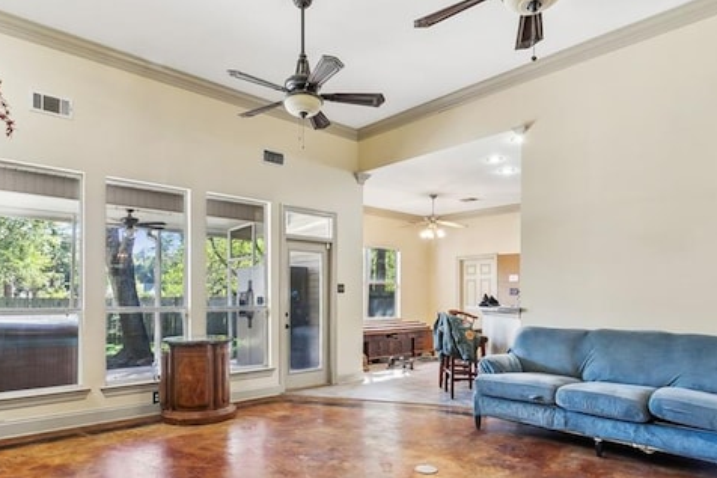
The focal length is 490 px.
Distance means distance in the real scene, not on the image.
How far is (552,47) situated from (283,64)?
264 centimetres

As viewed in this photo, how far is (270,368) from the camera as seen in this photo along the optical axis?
233 inches

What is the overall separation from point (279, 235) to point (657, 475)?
4439 millimetres

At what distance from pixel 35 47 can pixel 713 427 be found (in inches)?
239

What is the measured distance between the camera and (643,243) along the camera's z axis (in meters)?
4.48

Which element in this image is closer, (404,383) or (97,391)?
(97,391)

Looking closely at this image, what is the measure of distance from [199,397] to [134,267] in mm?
1503

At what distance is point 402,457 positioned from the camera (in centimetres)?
366

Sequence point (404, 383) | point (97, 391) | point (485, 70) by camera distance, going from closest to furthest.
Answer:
point (97, 391), point (485, 70), point (404, 383)

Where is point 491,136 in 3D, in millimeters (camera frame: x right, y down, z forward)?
(1485, -1134, 5666)

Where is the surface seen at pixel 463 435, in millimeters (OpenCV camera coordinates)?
(920, 1728, 4276)

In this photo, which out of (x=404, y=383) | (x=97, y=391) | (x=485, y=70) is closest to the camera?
(x=97, y=391)

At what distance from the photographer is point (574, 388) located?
3901 mm

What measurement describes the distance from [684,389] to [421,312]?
25.3 ft

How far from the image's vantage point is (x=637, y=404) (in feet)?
11.6

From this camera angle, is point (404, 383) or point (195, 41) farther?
point (404, 383)

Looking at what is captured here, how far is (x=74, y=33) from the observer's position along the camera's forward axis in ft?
14.9

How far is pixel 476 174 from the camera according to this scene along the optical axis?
24.7 feet

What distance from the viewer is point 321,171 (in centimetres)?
671

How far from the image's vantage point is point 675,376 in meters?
3.89

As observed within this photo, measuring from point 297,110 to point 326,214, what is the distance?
8.71 feet

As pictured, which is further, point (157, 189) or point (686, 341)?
point (157, 189)

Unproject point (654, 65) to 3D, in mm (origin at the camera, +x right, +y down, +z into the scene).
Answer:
(2593, -1509, 4539)
